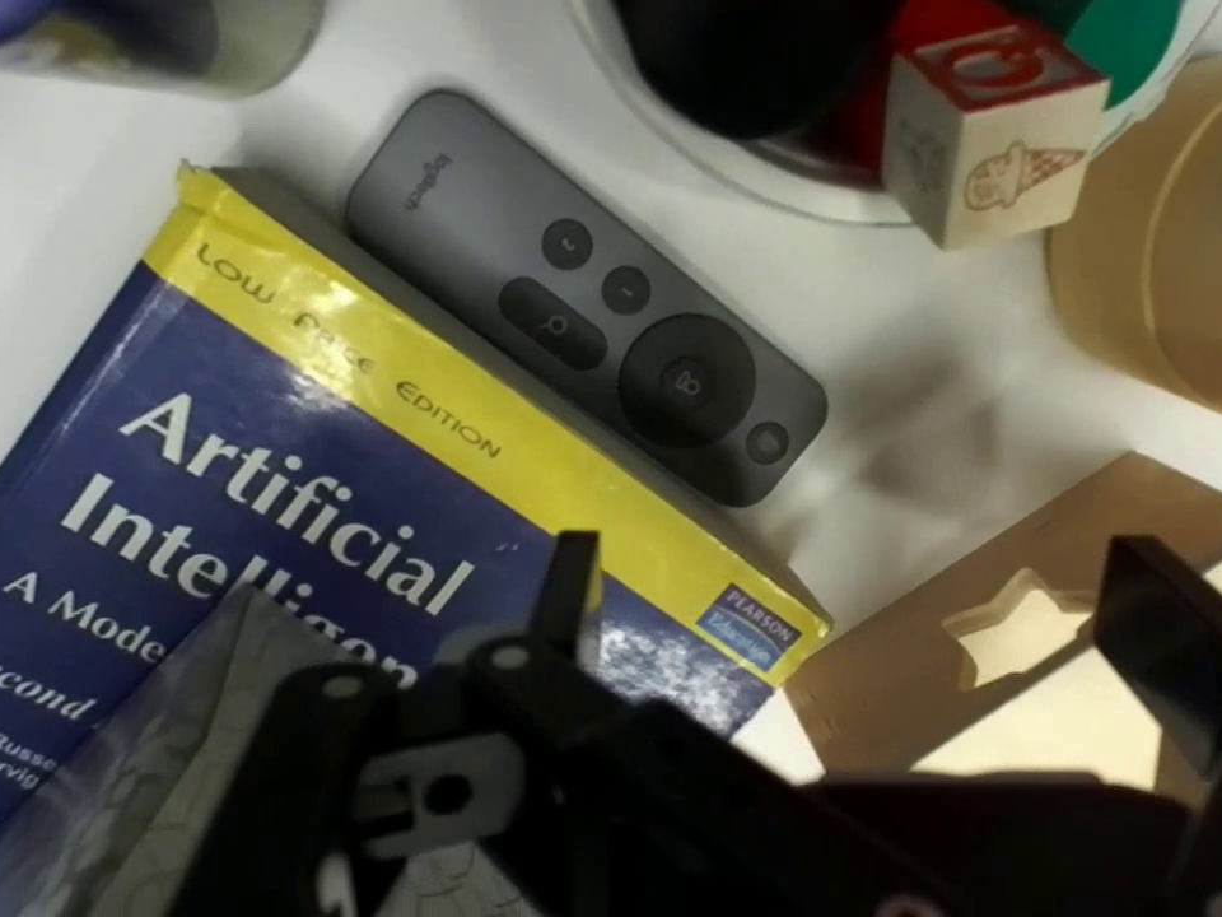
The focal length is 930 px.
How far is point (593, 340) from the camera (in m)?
0.252
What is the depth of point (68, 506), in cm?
20.7
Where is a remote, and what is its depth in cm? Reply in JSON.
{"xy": [591, 305], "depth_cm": 24.9}
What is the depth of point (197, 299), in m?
0.197
